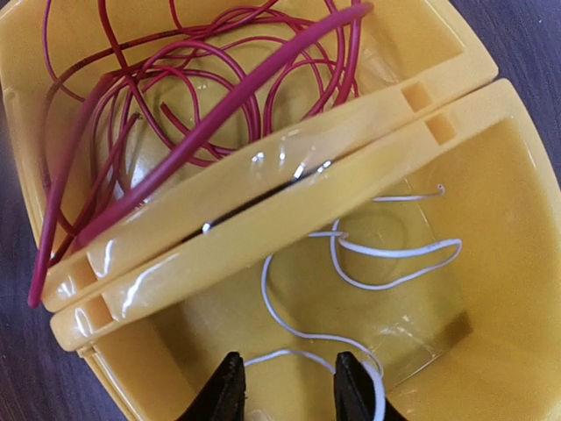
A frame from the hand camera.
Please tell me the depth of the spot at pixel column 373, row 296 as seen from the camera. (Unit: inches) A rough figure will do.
I'd say 5 in.
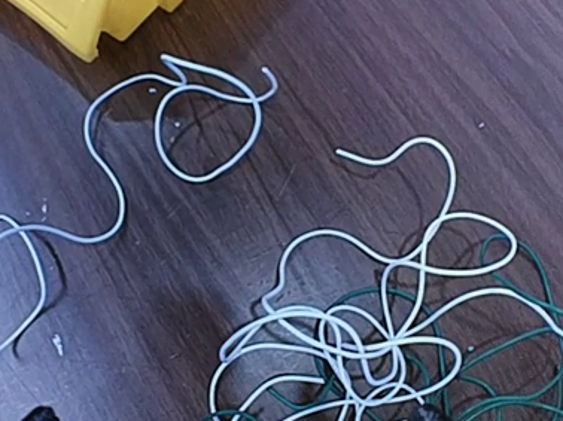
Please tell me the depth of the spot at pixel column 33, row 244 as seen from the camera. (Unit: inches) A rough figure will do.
I'd say 8 in.
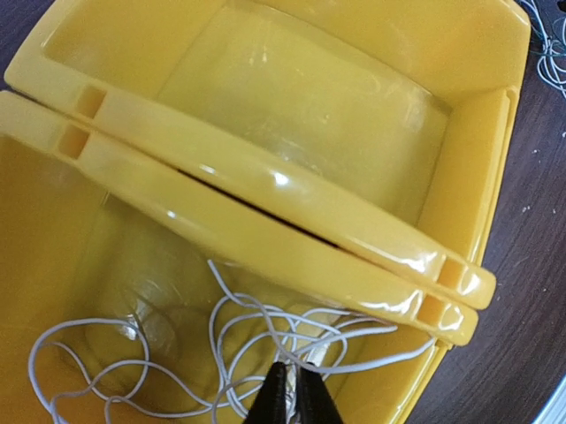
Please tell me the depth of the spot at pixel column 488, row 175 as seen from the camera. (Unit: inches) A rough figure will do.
I'd say 4 in.
